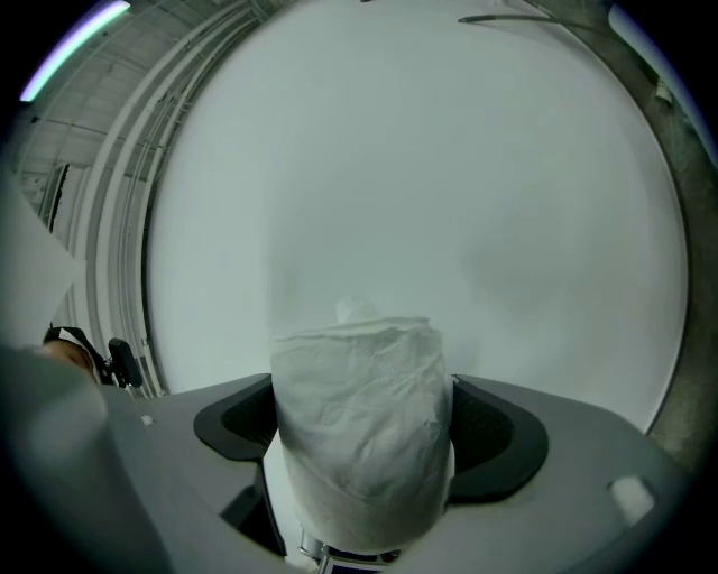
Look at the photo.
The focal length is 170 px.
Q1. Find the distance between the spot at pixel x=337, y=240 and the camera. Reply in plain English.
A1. 19.0 cm or so.

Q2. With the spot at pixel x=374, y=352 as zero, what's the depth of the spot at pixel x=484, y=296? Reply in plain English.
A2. Approximately 8.3 cm.

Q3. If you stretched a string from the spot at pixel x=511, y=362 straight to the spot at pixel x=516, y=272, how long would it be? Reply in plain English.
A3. ~11.1 cm

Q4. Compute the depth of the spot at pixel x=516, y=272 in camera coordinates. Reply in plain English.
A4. I'd say 14.8 cm.

